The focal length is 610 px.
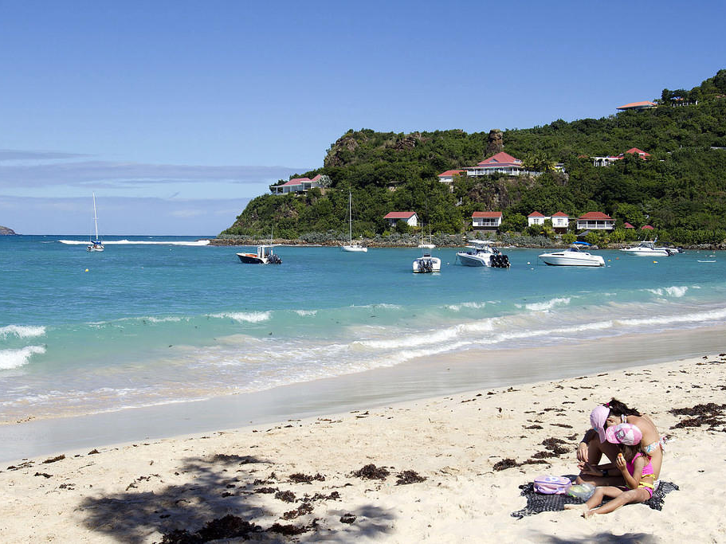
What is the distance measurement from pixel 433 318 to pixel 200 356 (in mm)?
9728

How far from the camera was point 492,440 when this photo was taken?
8.13 metres

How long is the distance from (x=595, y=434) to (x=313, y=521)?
276 cm

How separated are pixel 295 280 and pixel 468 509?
35.9m

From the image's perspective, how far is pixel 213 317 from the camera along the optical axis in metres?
21.3

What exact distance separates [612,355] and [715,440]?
8662mm

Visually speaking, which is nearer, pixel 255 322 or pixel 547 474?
pixel 547 474

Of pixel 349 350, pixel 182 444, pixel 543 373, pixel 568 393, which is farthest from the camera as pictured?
pixel 349 350

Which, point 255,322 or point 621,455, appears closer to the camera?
point 621,455

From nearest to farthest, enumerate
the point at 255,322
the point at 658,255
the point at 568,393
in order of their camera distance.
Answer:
the point at 568,393, the point at 255,322, the point at 658,255

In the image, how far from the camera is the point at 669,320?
2263cm

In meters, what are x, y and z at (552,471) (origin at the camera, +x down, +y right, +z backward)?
(2.22, 2.10, -6.65)

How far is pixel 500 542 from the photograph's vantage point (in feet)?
16.1

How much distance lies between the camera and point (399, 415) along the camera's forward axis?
31.8 feet

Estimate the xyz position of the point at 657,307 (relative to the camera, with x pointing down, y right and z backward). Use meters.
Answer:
(1.56, 13.05, -26.51)

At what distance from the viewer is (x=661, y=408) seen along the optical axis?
30.9ft

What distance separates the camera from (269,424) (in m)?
9.63

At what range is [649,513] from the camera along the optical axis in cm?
527

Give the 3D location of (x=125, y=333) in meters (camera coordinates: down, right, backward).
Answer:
(1.83, -7.07, -18.23)

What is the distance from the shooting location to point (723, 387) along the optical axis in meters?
10.7

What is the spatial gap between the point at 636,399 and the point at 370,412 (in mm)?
4498

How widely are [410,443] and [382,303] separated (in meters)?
18.6

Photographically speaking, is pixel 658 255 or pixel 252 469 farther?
pixel 658 255
